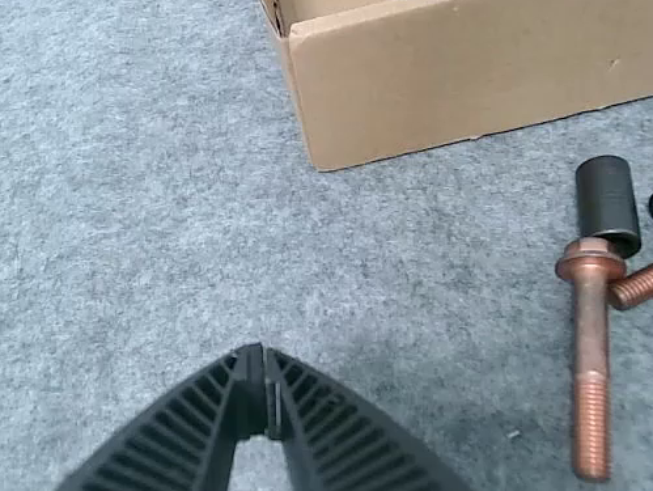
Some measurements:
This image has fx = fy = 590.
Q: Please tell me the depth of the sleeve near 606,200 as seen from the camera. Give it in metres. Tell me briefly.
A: The depth of the sleeve near 606,200 is 0.201 metres.
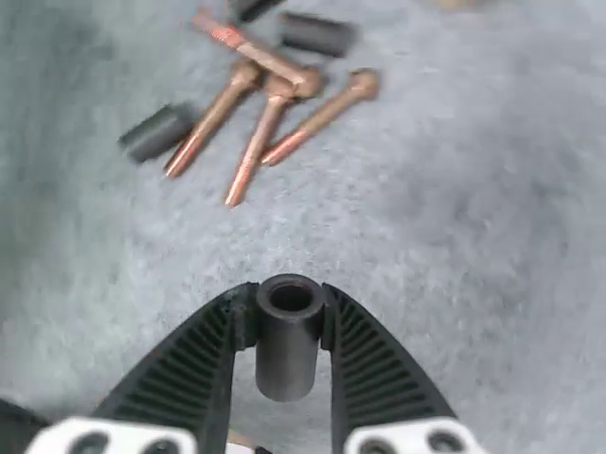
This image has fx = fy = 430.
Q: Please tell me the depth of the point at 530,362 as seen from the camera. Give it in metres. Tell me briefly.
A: The depth of the point at 530,362 is 0.288 metres.
